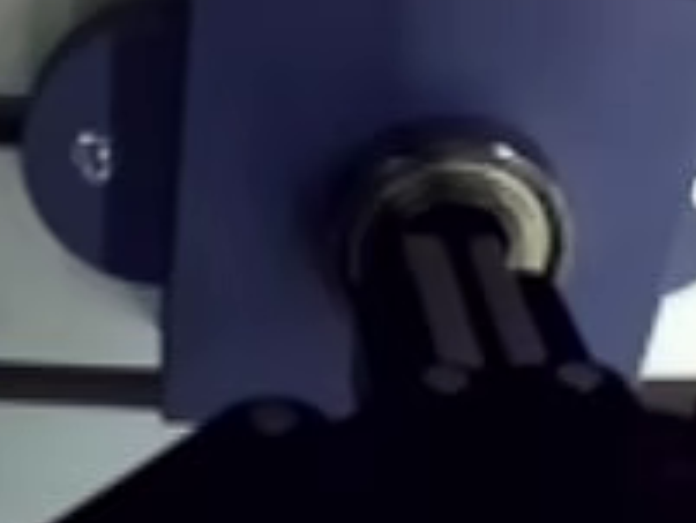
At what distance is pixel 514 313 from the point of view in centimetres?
15.7

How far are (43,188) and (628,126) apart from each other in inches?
3.39

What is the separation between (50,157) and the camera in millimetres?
192

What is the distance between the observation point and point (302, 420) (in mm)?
131

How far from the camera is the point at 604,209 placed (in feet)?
0.628

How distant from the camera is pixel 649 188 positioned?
0.190 metres

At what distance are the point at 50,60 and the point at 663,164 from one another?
0.090 m

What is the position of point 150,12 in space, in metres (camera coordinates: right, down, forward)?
(-0.028, -0.035, 0.186)

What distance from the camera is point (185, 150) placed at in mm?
177

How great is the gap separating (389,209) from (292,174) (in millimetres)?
14

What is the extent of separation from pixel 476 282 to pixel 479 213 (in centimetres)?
2.0

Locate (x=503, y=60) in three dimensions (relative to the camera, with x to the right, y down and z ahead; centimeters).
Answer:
(2.1, -2.7, 17.8)

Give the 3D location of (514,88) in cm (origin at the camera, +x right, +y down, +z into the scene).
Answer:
(2.3, -2.3, 18.0)

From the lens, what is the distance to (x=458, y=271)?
165 millimetres

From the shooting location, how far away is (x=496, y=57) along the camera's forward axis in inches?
6.97

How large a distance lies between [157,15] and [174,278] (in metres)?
0.038

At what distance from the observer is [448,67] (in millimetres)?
177
